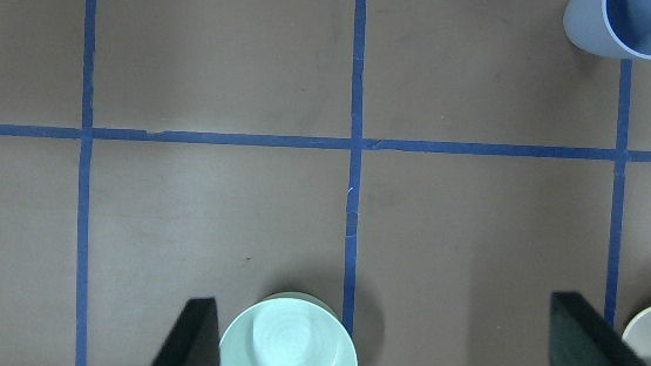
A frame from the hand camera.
My fingers need to get to the cup located at (x=646, y=9). Left or right, up or down, forward or back, by how much each?
[A] right 23.9 cm, then up 11.1 cm, then forward 30.5 cm
[B] left 23.9 cm, then down 11.1 cm, then forward 30.5 cm
[C] left 23.9 cm, then up 11.1 cm, then forward 30.5 cm
[D] right 23.9 cm, then down 11.1 cm, then forward 30.5 cm
A

